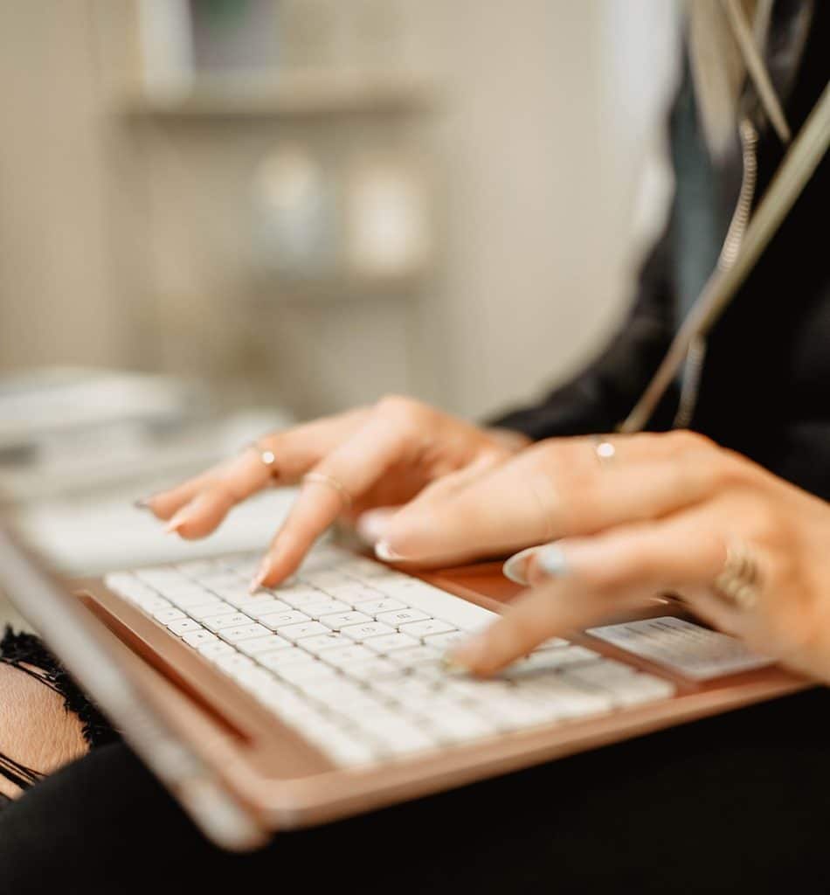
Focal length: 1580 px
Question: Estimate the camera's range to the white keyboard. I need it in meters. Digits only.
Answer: 0.540

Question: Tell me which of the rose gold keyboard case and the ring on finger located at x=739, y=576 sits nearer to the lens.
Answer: rose gold keyboard case

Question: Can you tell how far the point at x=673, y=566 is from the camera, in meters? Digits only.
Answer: 0.499

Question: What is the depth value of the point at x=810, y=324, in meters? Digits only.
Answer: 0.744

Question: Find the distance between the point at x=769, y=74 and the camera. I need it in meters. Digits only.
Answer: 0.774

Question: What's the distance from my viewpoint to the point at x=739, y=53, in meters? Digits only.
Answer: 0.784

